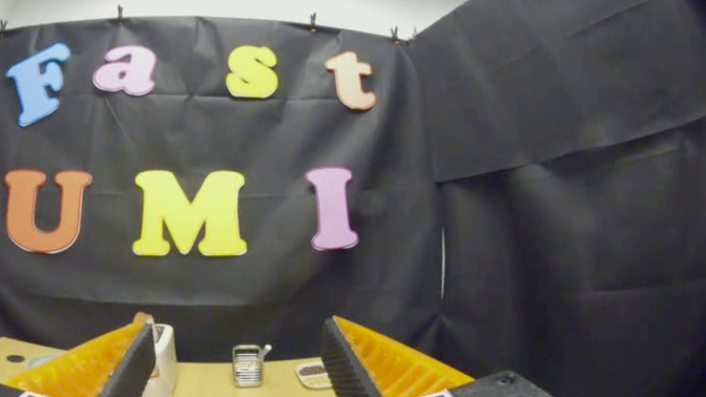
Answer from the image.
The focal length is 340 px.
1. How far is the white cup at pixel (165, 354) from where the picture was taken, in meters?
Its depth is about 0.548 m.
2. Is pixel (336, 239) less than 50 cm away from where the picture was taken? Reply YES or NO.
NO
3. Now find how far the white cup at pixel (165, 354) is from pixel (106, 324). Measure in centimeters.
That's roughly 38.8 cm.
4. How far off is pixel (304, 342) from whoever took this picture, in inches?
About 37.6 in.
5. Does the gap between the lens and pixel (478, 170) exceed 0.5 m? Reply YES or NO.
YES
